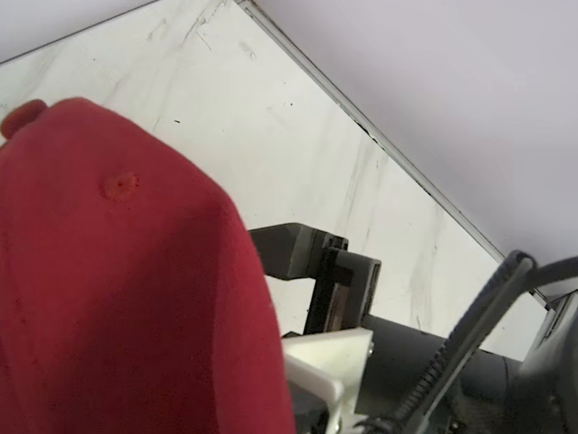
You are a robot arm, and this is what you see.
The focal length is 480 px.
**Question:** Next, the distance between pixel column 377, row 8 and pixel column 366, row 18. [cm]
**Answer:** 2.4 cm.

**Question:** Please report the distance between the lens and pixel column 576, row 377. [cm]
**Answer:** 11.7 cm.

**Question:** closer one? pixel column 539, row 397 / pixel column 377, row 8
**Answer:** Pixel column 539, row 397.

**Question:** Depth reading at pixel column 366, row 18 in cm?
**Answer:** 73.4 cm.

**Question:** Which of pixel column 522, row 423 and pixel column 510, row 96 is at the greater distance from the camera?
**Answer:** Pixel column 510, row 96.

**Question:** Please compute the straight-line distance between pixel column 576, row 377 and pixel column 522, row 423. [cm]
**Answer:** 3.7 cm.

